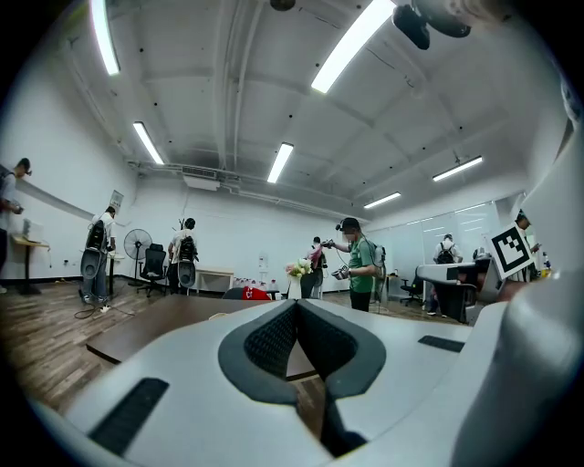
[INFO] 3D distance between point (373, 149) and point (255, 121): 2.708 m.
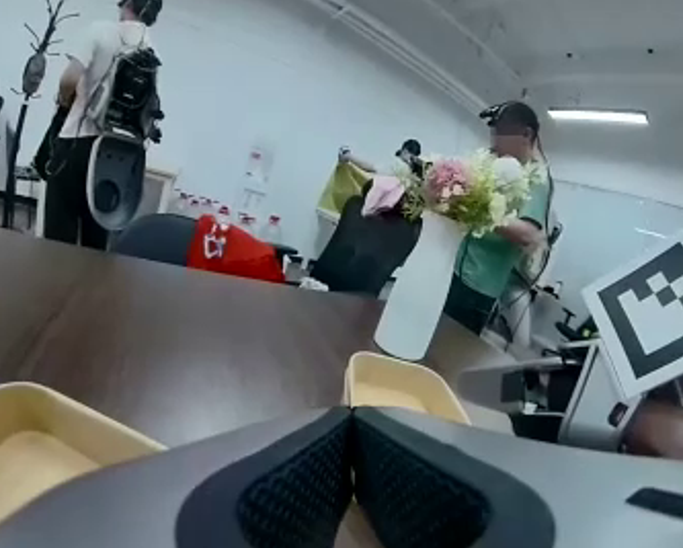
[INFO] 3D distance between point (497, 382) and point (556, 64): 4.876 m.
